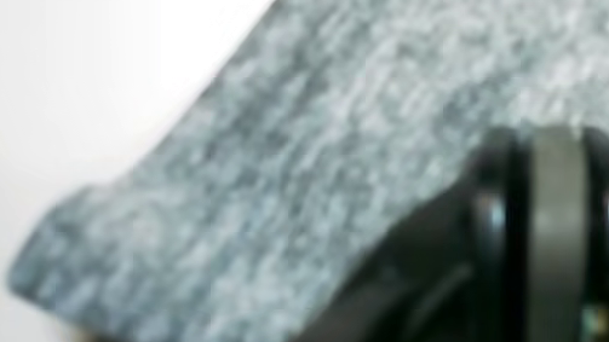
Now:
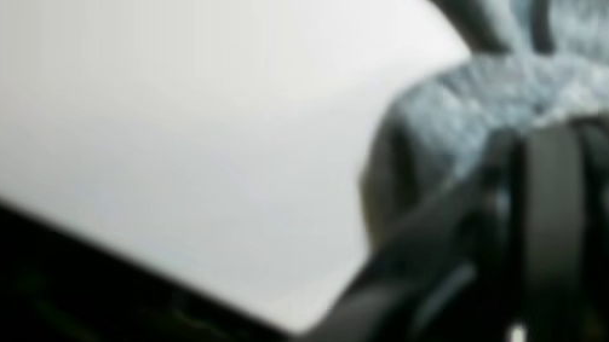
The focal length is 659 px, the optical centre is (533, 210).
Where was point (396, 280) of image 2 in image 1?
on the gripper
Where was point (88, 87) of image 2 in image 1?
out of view
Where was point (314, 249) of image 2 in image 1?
out of view
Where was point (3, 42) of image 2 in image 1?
out of view
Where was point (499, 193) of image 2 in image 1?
on the gripper
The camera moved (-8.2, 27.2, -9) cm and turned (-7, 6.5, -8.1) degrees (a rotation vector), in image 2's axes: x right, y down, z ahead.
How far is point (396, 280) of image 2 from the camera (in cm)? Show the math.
Match in image 1: it moves with the camera, so can't triangulate
Estimated depth ≈ 8.4 cm
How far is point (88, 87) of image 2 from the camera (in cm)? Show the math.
Match in image 1: out of view, so can't triangulate
Estimated depth ≈ 16.7 cm
